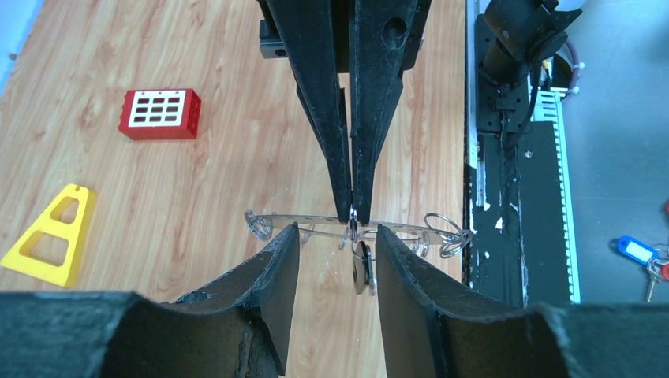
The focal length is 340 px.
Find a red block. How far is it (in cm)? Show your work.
Position in the image: (161, 110)
Endpoints: (120, 115), (198, 113)
Size in pixels = √((198 − 120)² + (115 − 113)²) = 78 px
True size ≈ 10.5 cm
Depth = focal length × true size / size in pixels = 340 × 10.5 / 78 = 45.8 cm
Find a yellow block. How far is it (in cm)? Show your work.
Position in the image: (59, 275)
Endpoints: (35, 277), (66, 185)
Size in pixels = √((66 − 35)² + (277 − 185)²) = 97 px
True size ≈ 12.2 cm
Depth = focal length × true size / size in pixels = 340 × 12.2 / 97 = 42.8 cm
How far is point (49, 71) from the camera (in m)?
0.535
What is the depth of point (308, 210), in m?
0.451
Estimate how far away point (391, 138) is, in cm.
47.6
